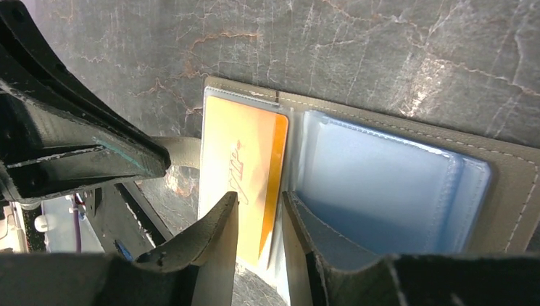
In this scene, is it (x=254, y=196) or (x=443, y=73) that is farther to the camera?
(x=254, y=196)

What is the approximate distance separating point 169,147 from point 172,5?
0.098 meters

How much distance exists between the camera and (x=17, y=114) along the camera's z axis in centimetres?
16.3

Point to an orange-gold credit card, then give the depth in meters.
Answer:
(243, 153), 0.163 meters

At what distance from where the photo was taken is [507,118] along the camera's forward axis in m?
0.091

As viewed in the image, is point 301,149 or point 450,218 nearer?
point 450,218

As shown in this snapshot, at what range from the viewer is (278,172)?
14.7 cm

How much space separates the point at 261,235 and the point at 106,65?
254 mm

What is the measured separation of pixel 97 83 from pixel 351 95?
0.313 metres

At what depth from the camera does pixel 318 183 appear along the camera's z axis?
0.133 meters

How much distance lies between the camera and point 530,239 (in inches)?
3.55

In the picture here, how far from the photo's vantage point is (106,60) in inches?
12.23

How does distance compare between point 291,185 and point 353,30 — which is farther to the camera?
point 291,185

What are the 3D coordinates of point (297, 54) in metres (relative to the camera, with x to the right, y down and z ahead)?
(0.012, -0.044, 0.140)

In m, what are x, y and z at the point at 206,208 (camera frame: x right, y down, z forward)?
(-0.041, 0.035, 0.197)

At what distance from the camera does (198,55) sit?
0.640 ft

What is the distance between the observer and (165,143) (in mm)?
239

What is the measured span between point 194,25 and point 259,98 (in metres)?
0.075
